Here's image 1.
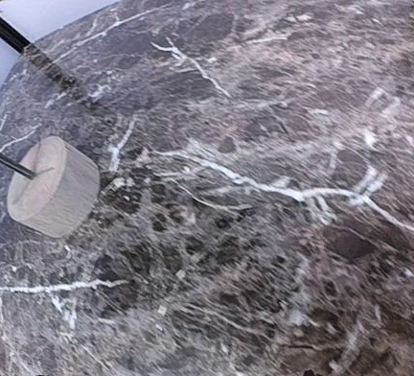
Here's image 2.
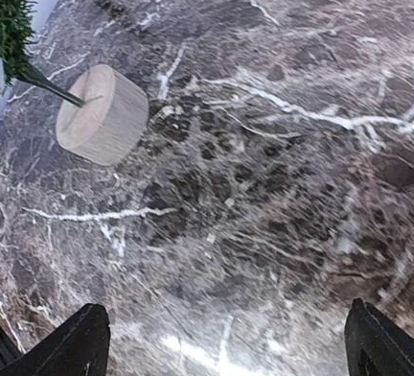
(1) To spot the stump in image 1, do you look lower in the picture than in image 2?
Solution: Yes
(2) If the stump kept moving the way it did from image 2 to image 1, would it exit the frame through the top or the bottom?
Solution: The bottom
